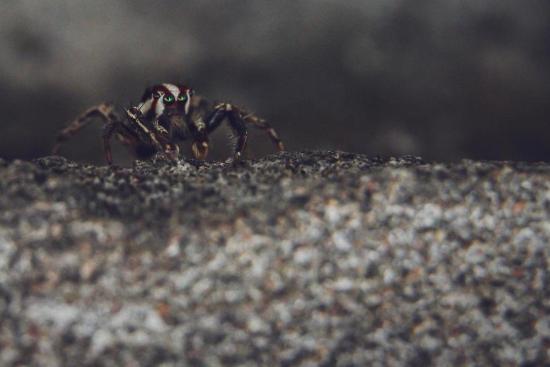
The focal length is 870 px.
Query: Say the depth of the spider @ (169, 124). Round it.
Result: 0.07 m.
